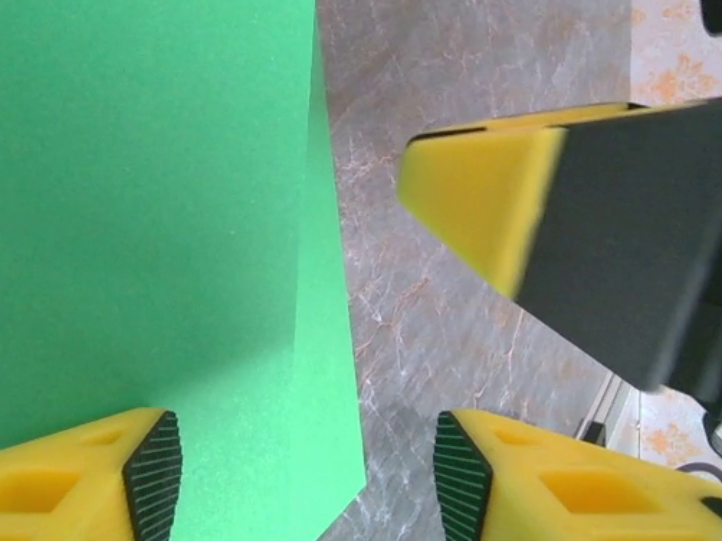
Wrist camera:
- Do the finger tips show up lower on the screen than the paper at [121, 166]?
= yes
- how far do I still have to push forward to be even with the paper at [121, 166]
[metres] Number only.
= 0.014
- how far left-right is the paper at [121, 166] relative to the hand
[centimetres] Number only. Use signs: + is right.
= -2.9
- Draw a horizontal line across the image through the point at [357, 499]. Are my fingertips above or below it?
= above
